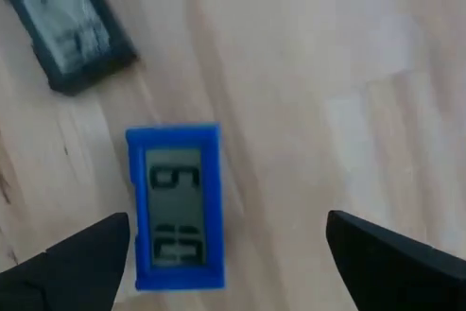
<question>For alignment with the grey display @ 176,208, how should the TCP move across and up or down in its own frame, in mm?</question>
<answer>22 mm to the left; 0 mm up</answer>
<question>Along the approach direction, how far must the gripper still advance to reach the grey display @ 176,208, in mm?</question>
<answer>9 mm</answer>
